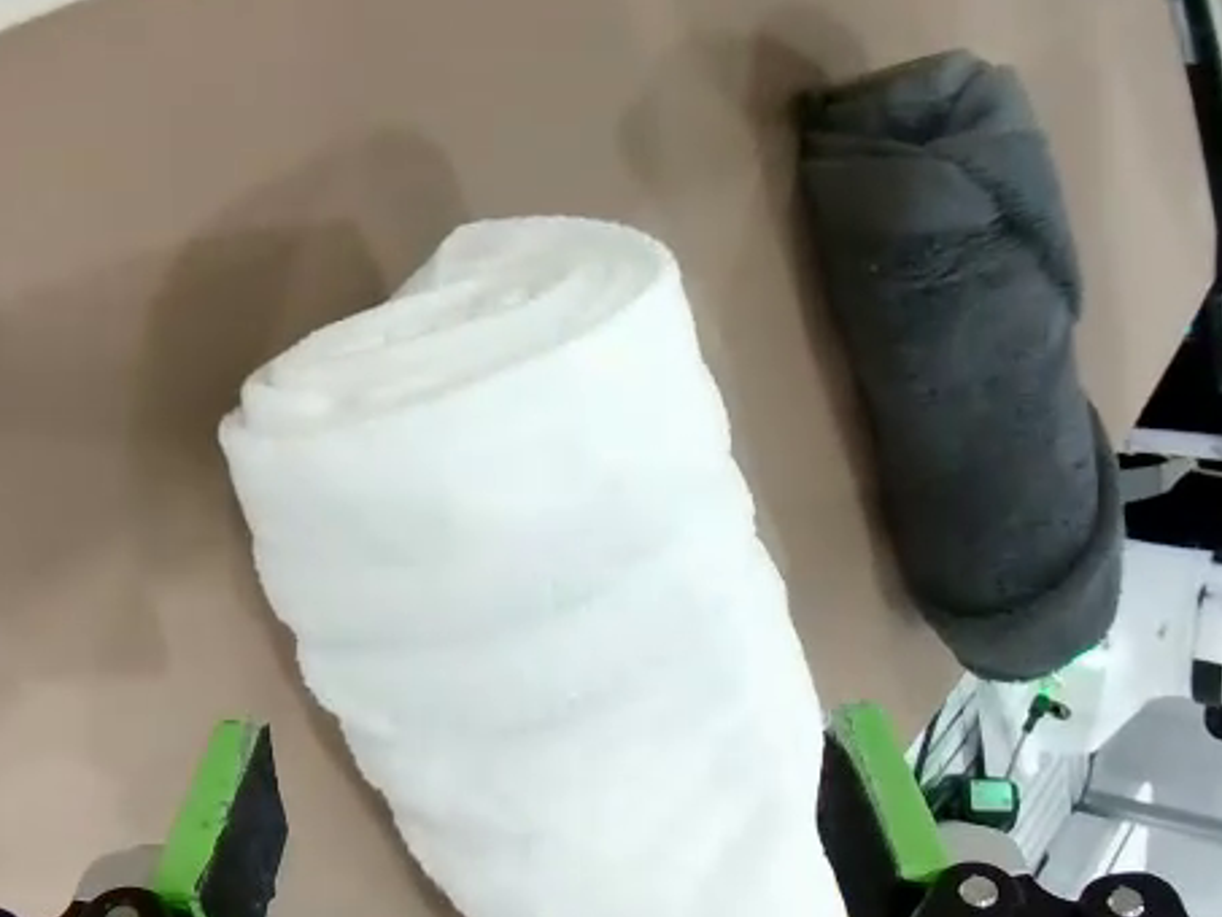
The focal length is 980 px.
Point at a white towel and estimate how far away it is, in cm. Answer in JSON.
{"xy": [538, 616], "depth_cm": 14.8}
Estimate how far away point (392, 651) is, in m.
0.157
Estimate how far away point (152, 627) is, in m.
0.176
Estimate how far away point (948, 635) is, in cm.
30.3
